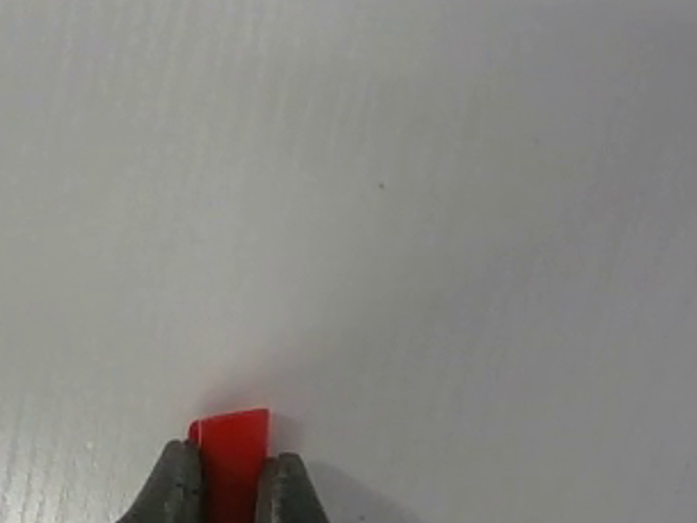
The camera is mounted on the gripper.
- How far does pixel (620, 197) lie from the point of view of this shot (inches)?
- 6.1 in
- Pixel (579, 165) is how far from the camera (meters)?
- 0.153 m
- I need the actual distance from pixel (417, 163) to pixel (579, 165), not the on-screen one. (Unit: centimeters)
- 2.7 cm
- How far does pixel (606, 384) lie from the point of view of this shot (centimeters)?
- 15.5 cm
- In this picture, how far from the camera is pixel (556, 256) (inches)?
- 6.1 in
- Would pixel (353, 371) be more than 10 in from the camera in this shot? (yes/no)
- no
